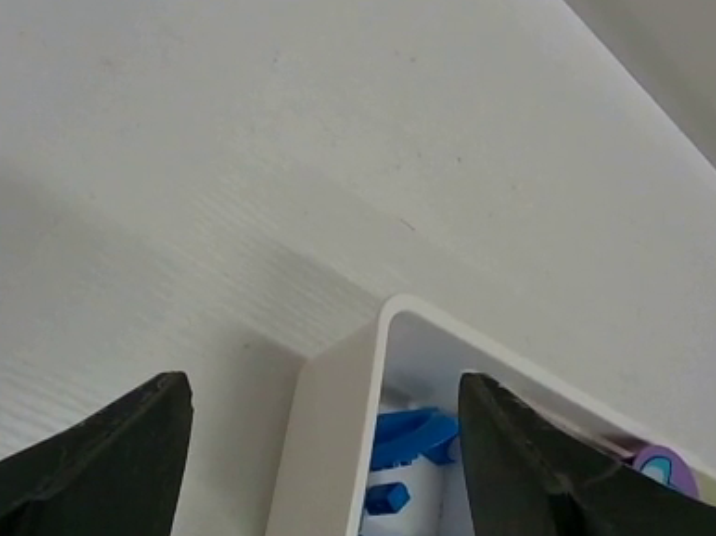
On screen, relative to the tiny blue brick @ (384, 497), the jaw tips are higher.
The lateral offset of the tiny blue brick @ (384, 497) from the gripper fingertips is 1.4 centimetres right.
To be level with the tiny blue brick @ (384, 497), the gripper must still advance 3.4 centimetres.
